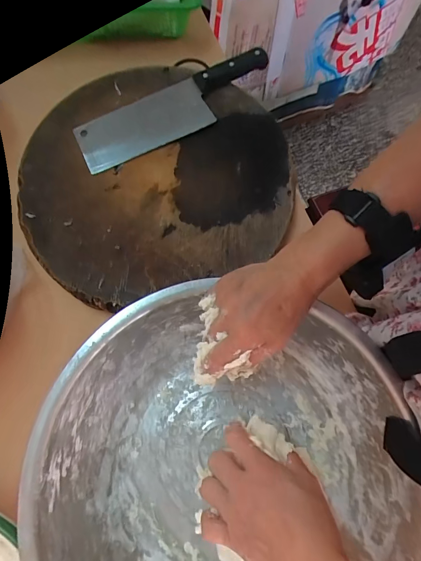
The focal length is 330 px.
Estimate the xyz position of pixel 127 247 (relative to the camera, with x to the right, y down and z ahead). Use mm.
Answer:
(-102, -40, 403)

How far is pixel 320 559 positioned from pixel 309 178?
1297 mm

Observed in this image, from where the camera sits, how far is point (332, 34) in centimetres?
100.4

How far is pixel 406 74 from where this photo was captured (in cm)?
146.2

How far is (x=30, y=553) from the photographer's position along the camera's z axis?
25.5cm

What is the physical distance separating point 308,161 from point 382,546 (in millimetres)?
1298

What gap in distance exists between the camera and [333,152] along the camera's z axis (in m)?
1.36

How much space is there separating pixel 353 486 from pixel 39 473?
1.009 ft

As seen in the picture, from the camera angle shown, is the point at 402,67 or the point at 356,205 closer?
the point at 356,205

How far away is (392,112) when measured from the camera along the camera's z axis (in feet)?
4.62

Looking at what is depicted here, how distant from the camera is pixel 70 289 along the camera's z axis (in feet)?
1.27

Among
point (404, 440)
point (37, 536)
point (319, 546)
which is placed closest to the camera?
point (319, 546)

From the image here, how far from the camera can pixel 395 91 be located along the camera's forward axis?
4.684 feet

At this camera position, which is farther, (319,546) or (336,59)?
(336,59)

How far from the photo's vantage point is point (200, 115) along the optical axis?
445mm

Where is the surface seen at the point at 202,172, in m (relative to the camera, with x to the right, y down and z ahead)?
(-0.011, -0.145, 0.443)

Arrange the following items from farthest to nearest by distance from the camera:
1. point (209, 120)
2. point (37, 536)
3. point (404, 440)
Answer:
point (209, 120), point (404, 440), point (37, 536)

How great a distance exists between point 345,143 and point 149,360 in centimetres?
134.8

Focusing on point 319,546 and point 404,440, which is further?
point 404,440

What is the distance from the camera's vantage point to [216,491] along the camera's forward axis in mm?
286

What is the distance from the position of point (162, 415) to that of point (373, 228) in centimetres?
30.0

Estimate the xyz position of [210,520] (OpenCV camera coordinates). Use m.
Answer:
(0.000, 0.207, 0.284)

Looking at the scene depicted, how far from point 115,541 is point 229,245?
0.34 meters
